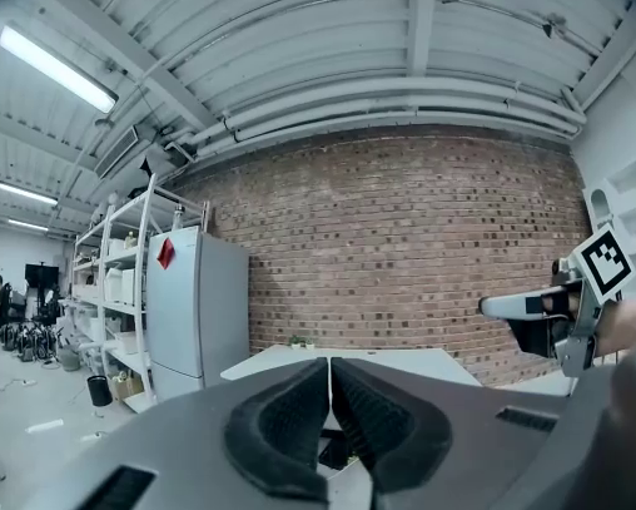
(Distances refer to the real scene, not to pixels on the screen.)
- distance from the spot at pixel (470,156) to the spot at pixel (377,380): 1.88 metres
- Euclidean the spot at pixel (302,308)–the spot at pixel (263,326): 0.36 metres
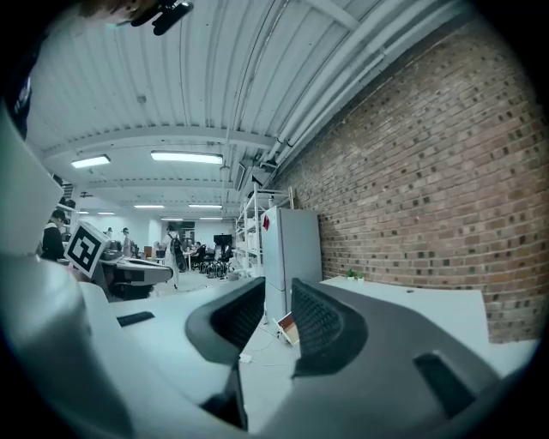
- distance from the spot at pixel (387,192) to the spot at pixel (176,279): 4.51 metres
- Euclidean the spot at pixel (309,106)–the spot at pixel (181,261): 4.23 metres
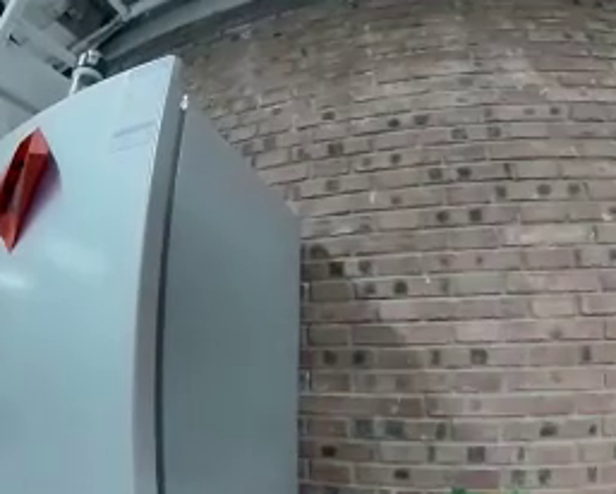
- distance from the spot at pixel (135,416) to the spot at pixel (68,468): 0.13 metres
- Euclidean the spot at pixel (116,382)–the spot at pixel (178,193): 0.24 metres
